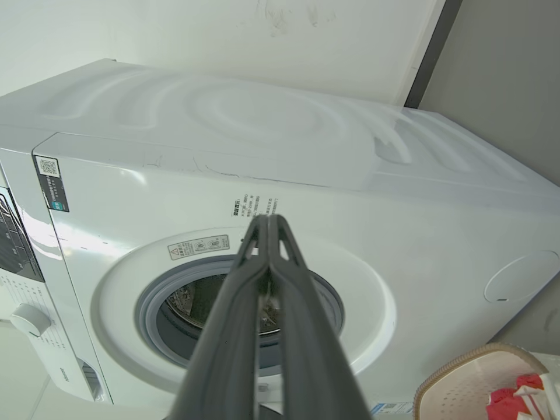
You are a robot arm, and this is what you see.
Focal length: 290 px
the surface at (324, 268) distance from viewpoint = 16.5 in
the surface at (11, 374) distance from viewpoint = 41.1 in
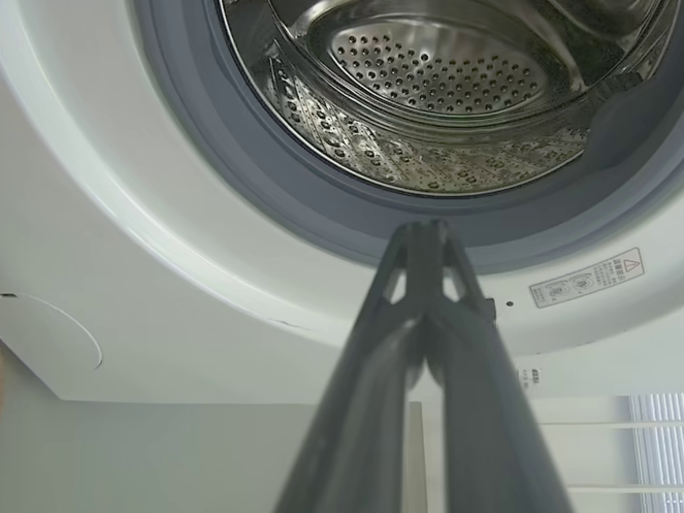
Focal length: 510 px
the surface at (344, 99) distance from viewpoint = 27.5 in
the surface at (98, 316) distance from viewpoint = 18.7 in
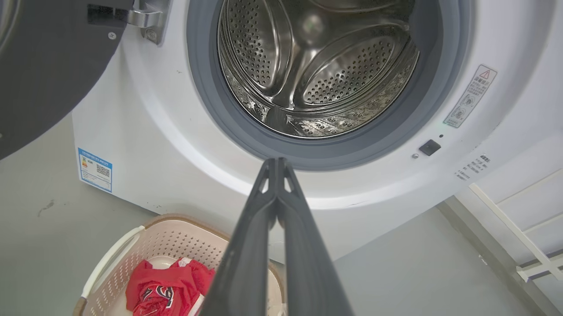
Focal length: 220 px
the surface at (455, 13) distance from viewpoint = 8.7 in
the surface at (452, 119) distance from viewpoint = 11.6 in
